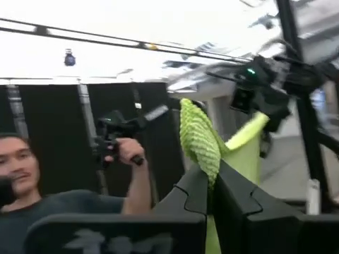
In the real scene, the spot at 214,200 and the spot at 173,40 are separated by 352 cm, point to point.
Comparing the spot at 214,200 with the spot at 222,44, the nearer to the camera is the spot at 214,200.
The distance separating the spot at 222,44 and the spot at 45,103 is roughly 273 cm.
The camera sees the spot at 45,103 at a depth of 191 cm.
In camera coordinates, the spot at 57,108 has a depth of 195 cm.
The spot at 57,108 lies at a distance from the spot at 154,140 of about 108 cm.
